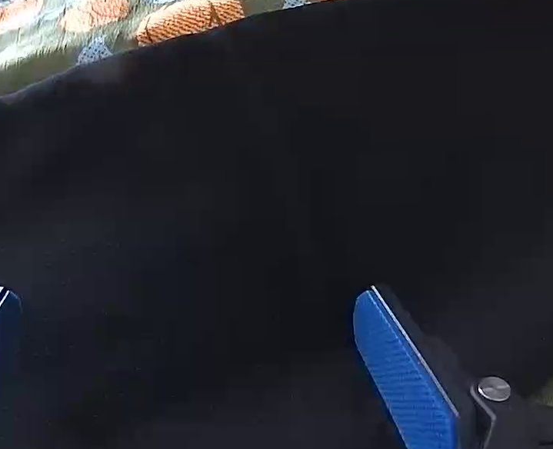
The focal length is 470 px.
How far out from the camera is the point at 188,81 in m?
0.158

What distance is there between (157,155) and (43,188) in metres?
0.041

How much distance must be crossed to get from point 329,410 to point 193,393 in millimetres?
33

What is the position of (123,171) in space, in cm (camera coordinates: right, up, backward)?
(-4.8, 1.6, -14.3)

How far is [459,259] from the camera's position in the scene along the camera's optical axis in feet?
0.400

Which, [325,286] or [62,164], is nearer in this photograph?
[325,286]

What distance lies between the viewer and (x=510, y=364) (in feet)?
0.344

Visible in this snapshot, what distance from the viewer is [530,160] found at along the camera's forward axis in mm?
132

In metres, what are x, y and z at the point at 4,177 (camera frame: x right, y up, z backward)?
(-0.097, 0.015, -0.149)

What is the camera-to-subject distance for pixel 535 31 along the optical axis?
154 mm

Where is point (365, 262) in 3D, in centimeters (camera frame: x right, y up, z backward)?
(2.4, -1.0, -12.5)

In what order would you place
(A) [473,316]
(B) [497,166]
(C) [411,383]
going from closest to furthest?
(C) [411,383], (A) [473,316], (B) [497,166]

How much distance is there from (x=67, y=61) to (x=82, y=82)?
0.99 inches

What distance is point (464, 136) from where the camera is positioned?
141 millimetres

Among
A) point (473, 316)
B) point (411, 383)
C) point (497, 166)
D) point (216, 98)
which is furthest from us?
point (216, 98)

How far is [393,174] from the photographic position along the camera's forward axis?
5.43 inches

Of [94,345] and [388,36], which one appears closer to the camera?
[94,345]

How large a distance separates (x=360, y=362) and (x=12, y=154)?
0.451ft

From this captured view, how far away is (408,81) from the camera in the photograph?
0.502 ft

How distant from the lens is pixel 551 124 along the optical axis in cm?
13.6

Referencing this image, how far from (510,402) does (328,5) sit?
0.506 feet

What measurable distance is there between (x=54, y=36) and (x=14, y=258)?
0.119m

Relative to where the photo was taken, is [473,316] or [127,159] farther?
[127,159]
